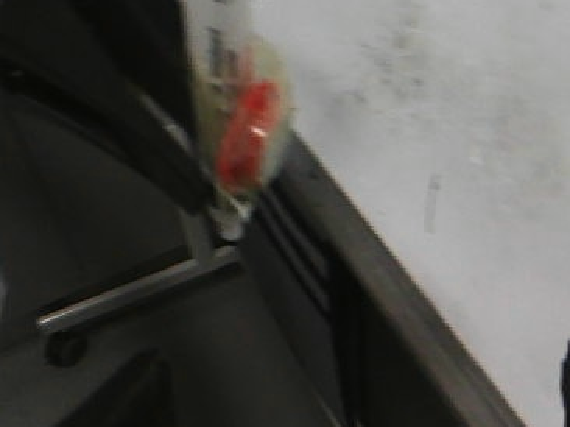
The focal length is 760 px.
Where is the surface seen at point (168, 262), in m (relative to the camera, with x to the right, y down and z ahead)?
(-0.195, 0.083, 1.331)

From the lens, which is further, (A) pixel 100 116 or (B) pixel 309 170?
(B) pixel 309 170

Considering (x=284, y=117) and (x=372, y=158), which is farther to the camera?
(x=372, y=158)

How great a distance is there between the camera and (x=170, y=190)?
222 millimetres

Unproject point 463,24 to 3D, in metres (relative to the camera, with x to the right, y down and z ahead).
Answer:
(0.077, -0.082, 0.323)

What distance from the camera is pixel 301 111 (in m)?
0.396

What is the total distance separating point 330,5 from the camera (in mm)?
393

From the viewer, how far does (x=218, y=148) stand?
21.2 centimetres

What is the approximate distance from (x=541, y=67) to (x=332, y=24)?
133 mm

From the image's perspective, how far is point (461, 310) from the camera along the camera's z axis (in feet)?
0.973

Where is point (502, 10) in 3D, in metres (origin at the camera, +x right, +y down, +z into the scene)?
(0.090, -0.084, 0.307)

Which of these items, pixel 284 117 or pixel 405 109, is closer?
pixel 284 117

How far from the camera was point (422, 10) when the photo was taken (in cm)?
34.2

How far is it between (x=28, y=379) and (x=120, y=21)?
3.915 feet

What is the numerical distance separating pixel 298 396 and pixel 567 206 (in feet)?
3.168

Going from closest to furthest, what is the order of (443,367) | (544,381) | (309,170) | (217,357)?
(544,381) → (443,367) → (309,170) → (217,357)

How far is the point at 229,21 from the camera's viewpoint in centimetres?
19.4

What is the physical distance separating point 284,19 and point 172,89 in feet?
0.706

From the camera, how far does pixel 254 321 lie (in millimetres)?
1292

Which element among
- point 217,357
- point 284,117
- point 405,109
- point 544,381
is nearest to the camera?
point 284,117

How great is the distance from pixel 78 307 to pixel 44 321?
2.13 inches

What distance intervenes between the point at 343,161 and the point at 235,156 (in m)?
0.162

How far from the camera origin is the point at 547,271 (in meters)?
0.270
